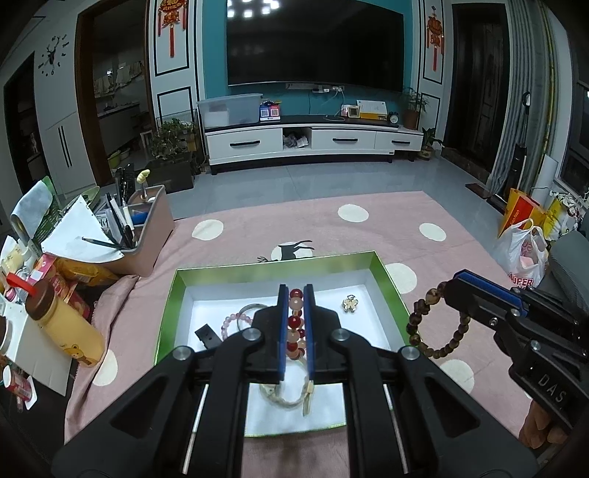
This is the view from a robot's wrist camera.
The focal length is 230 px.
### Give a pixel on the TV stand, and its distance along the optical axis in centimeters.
column 313, row 142, 175.5 centimeters

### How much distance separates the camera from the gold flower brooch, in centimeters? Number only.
30.3

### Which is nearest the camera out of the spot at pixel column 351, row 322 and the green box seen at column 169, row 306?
green box seen at column 169, row 306

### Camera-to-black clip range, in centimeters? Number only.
21.8

